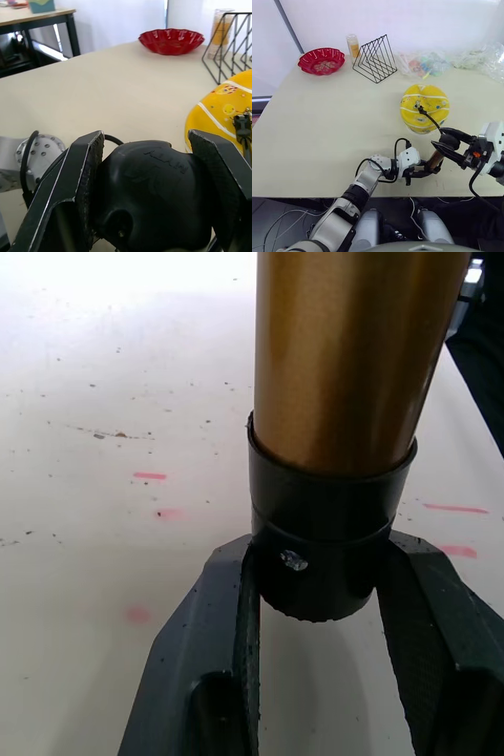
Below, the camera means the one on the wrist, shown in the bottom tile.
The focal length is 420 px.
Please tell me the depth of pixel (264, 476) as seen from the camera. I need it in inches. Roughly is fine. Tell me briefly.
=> The distance from the camera to pixel (264, 476) is 3 in.
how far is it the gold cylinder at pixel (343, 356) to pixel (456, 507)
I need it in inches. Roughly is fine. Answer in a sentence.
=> The real-world distance between the gold cylinder at pixel (343, 356) and pixel (456, 507) is approximately 4 in.
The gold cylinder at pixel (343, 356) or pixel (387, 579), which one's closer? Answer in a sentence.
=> From the camera's viewpoint, the closer of pixel (387, 579) and the gold cylinder at pixel (343, 356) is the gold cylinder at pixel (343, 356).
